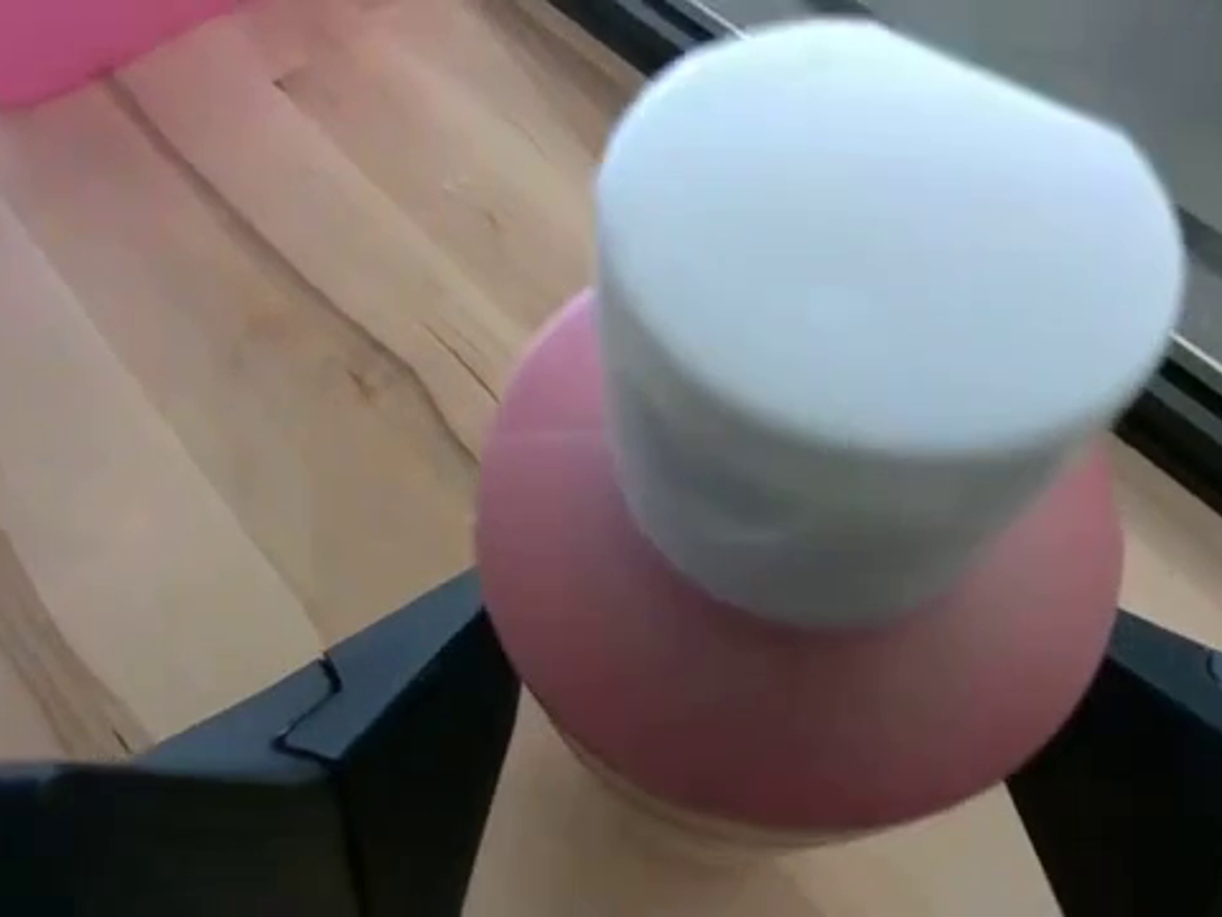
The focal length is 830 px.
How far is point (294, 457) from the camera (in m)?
0.21
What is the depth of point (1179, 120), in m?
1.49
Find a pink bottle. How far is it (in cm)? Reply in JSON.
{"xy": [800, 531], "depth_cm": 4.6}
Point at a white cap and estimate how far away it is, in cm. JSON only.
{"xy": [892, 245], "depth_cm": 4.0}
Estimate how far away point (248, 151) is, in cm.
26.3
